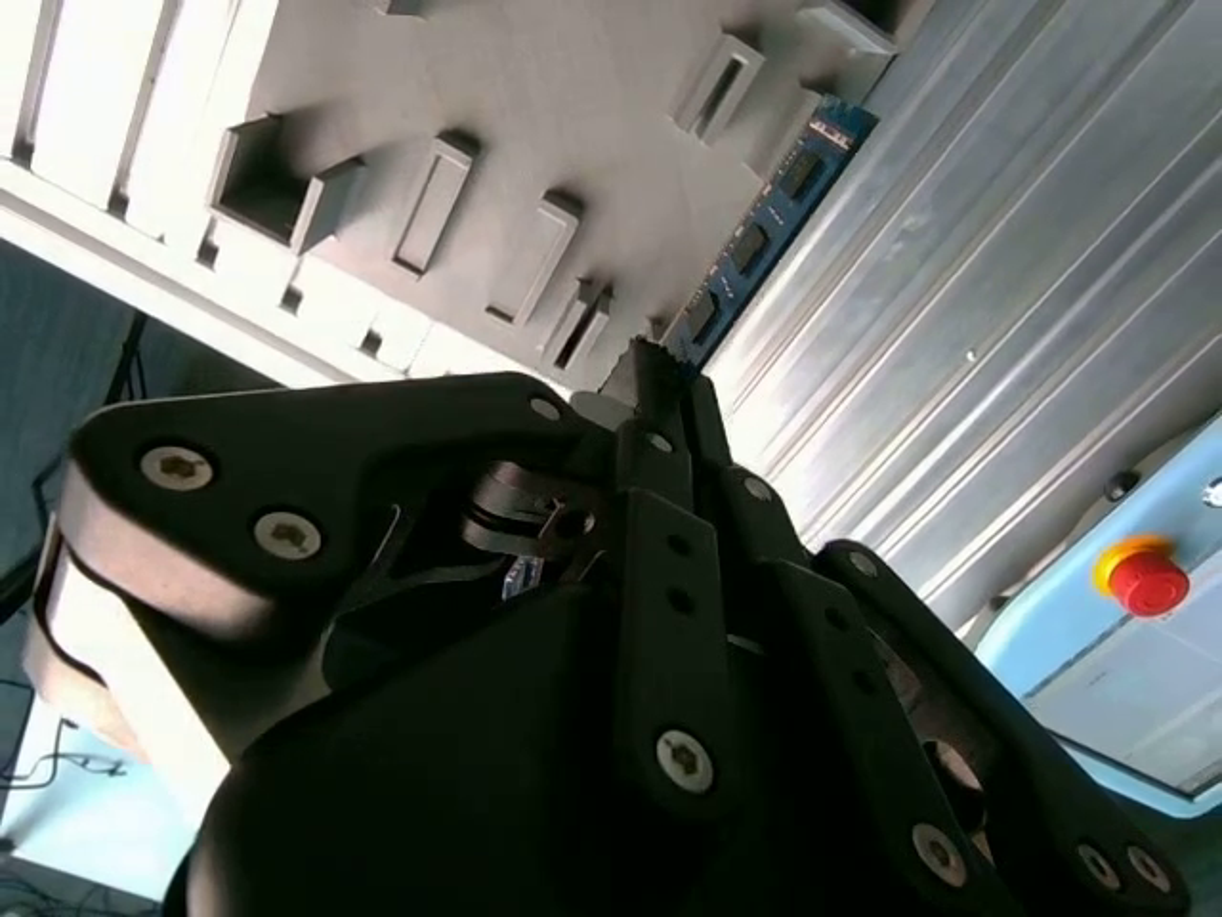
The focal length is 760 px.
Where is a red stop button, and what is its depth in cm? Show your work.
Pixel: (1148, 581)
Edges: (1126, 558), (1172, 610)
Span in the image = sqrt((1172 - 1126)^2 + (610 - 558)^2) = 69 px
Actual span ≈ 2.9 cm
Distance from the camera = focal length * actual span / span in the image = 760 * 2.9 / 69 = 31.9 cm
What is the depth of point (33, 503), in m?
1.435
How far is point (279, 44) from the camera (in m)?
0.284
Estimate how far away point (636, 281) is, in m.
0.327
